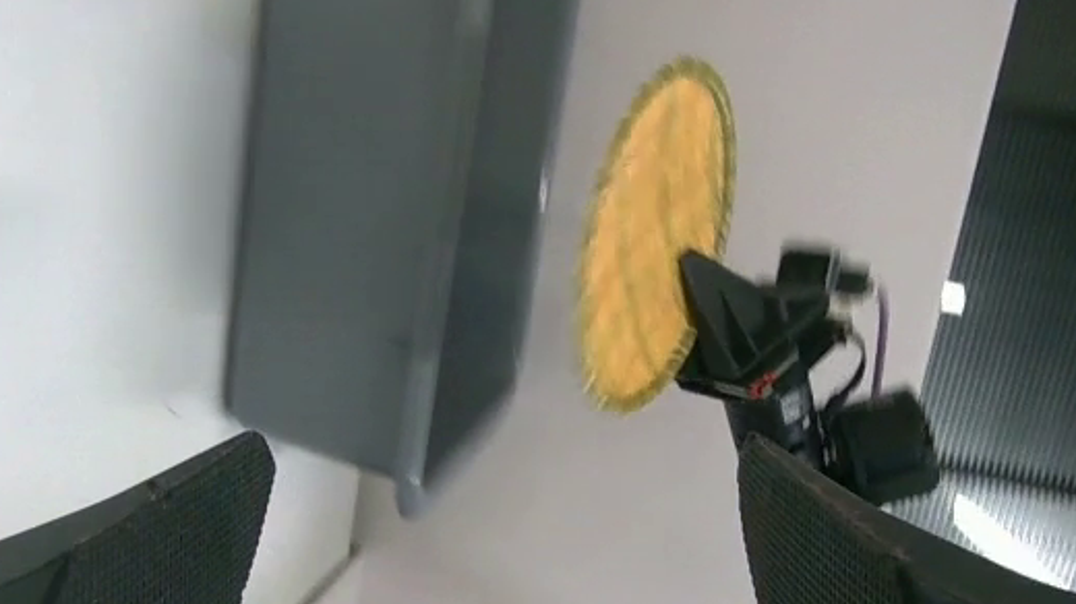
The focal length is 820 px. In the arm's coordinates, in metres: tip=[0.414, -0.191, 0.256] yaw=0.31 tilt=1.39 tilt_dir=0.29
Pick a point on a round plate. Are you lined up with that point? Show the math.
Round plate: pixel (663, 199)
Spot straight below the gripper: left of the image
Gap right in the image ≈ 0.269 m
Gap up in the image ≈ -0.167 m
Image right, in the arm's axes = (cos(yaw), sin(yaw)) = (cos(0.31), sin(0.31)) = (0.952, 0.305)
Image up, in the arm's axes = (-sin(yaw), cos(yaw)) = (-0.305, 0.952)
Move = gap right · image right + gap up · image up = 0.269 · (0.952, 0.305) + (-0.167) · (-0.305, 0.952) = (0.307, -0.077) m
Target = tip + move = (0.414, -0.191) + (0.307, -0.077) = (0.721, -0.268) m
Length of the move = √(0.307² + (-0.077)²) = 0.317 m
Lined up (within 0.02 m)? 0.317 ≥ 0.02, so no
